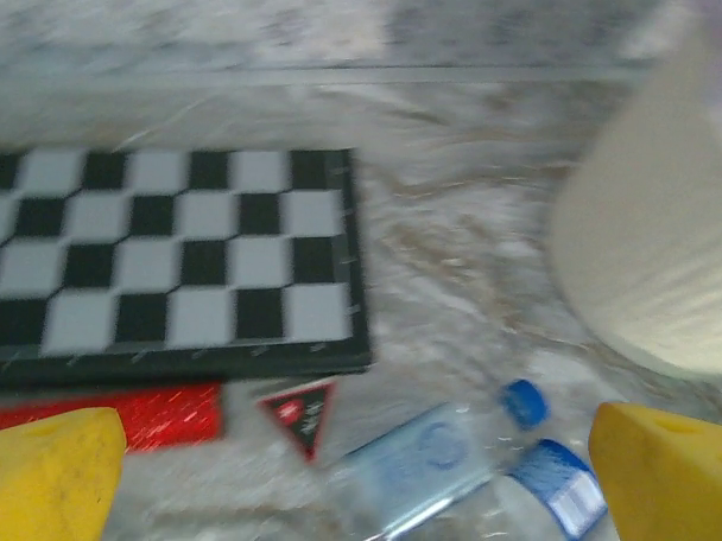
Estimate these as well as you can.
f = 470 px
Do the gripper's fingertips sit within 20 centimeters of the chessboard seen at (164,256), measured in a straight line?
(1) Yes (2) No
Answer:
2
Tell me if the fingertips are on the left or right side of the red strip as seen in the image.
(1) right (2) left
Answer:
1
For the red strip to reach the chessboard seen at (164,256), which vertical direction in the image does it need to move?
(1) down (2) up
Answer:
2
